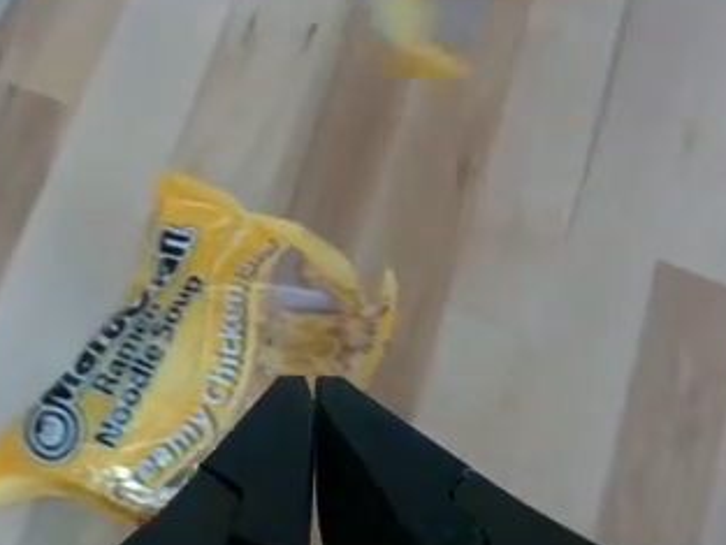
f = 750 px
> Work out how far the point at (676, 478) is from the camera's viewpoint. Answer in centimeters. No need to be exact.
It's 34 centimeters away.
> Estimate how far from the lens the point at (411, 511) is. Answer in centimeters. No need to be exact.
The camera is 7 centimeters from the point at (411, 511).
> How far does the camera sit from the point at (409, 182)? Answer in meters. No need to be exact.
Close to 0.34 meters.
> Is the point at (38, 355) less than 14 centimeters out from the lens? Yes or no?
No
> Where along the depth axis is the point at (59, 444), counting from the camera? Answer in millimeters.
Estimated at 246 millimeters.
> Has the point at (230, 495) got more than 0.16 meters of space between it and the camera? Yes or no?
No
